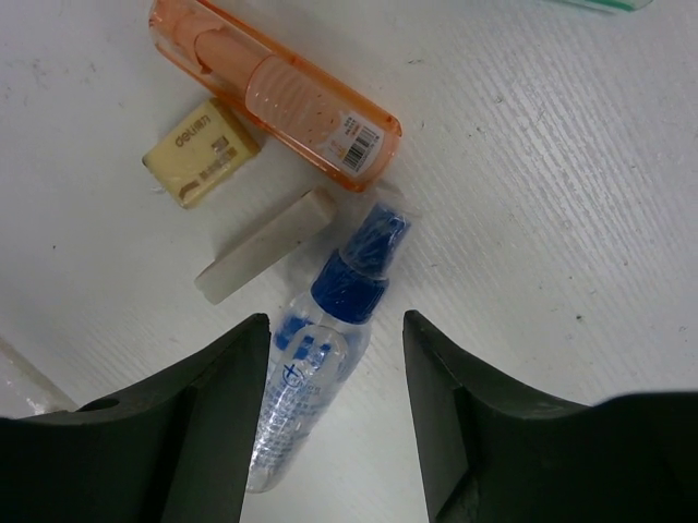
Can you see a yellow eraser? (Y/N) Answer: Y
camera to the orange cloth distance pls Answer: I can't find the orange cloth in this picture.
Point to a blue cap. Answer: (349, 288)
